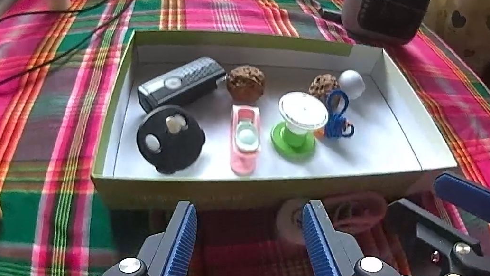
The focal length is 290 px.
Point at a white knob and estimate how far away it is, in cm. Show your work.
Pixel: (351, 83)
Edges: (342, 72), (361, 94)
Apparent size = sqrt((361 - 342)**2 + (94 - 72)**2) = 29 px
Physical size ~ 2.6 cm
Depth = focal length * physical size / apparent size = 290 * 2.6 / 29 = 26.0 cm
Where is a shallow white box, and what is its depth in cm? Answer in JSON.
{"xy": [406, 115], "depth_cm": 23.7}
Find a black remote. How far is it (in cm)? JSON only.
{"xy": [180, 85], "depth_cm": 20.2}
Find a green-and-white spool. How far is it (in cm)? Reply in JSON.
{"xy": [297, 125], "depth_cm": 18.1}
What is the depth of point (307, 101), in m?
0.20
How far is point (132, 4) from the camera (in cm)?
32.9
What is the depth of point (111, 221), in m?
0.15
